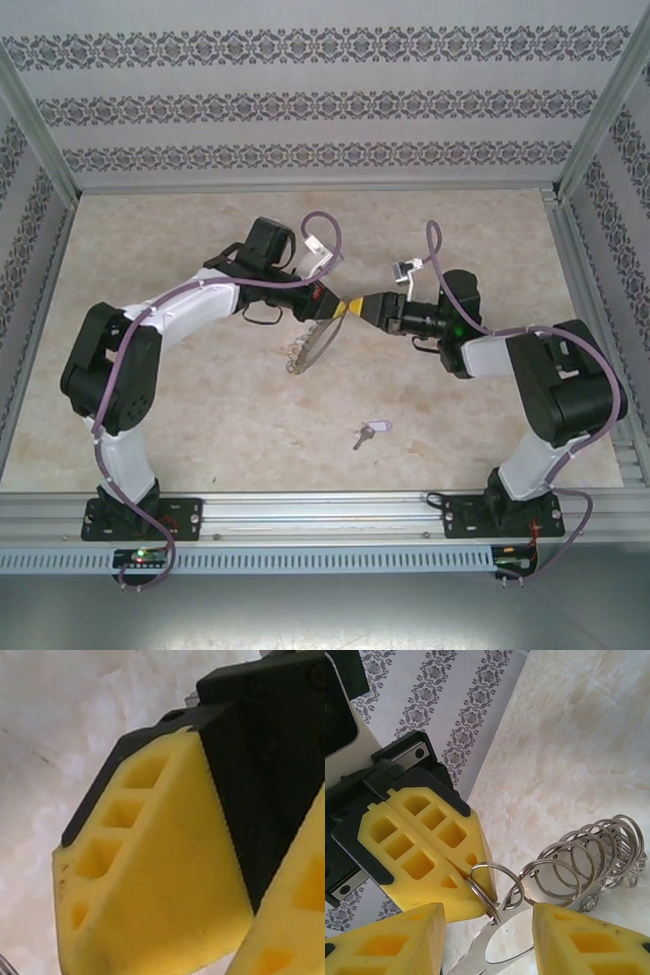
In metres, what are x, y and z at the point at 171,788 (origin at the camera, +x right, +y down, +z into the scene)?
(0.002, -0.005, 0.124)

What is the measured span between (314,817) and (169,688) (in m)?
0.30

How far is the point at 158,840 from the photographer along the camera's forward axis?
0.12 m

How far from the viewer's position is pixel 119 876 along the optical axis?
113 millimetres

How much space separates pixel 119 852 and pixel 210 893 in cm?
2.8

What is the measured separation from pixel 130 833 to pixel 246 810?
3.8 cm

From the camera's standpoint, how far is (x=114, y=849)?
0.396ft

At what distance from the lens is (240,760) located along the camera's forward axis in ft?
0.47

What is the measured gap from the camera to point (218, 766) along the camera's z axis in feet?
0.45

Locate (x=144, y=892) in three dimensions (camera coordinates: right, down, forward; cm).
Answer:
(-0.4, 1.6, 11.7)

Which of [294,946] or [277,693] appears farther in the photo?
[277,693]

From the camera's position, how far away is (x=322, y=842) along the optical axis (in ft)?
0.29

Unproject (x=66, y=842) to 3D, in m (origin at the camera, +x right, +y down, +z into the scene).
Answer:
(-0.022, 0.007, 0.129)

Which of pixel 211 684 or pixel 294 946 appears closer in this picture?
pixel 294 946

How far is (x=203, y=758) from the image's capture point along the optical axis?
0.13 m

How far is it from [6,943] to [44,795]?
79 mm

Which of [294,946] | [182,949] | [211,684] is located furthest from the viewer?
[211,684]

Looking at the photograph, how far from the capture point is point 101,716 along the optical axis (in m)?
0.33

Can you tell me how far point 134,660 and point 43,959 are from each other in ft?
0.68

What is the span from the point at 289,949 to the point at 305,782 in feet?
0.24

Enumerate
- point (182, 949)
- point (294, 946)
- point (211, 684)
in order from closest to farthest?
1. point (294, 946)
2. point (182, 949)
3. point (211, 684)

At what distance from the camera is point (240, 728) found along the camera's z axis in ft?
0.47
